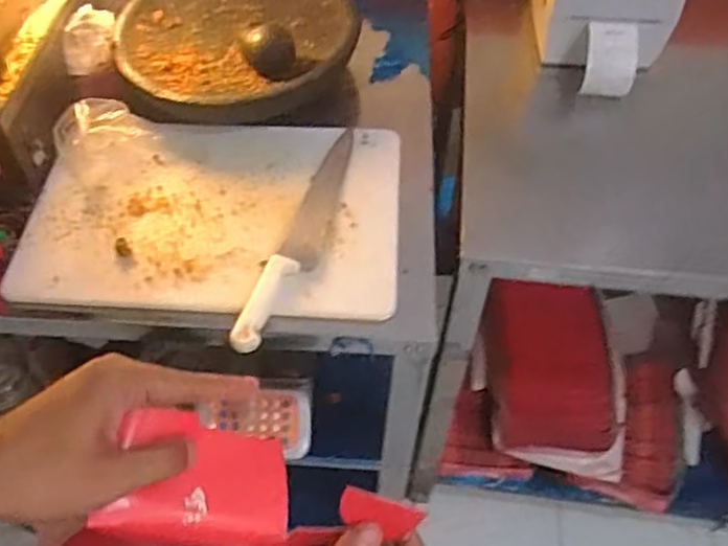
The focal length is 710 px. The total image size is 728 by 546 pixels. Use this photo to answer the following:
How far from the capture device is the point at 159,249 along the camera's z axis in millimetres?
821

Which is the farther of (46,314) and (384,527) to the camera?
(46,314)

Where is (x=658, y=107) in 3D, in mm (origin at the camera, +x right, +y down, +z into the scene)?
(498, -281, 1249)

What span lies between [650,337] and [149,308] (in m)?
1.129

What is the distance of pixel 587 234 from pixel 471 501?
585 mm

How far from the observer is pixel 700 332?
1393 millimetres

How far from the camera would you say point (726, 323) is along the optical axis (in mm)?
1384

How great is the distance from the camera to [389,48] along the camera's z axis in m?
1.034

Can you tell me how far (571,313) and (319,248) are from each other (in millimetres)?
761

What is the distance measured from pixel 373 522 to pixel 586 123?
1.056 meters

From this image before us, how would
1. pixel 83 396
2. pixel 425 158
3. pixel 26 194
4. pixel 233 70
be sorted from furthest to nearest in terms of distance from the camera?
1. pixel 425 158
2. pixel 233 70
3. pixel 26 194
4. pixel 83 396

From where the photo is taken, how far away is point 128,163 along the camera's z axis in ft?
2.938

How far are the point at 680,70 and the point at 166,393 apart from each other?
3.608 feet

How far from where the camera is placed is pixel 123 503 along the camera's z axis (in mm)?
375

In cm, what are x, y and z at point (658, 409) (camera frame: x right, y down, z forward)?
(55.8, 26.0, 140.0)

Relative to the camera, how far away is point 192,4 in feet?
3.441

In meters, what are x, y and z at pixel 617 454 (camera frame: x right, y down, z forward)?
(0.450, 0.323, 1.307)

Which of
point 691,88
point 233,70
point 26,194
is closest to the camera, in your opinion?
point 26,194

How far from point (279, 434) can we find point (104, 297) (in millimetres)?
341

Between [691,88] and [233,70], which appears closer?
[233,70]

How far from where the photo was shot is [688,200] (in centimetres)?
130.5

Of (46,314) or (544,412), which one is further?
(544,412)

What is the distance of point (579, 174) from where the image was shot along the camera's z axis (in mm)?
1334
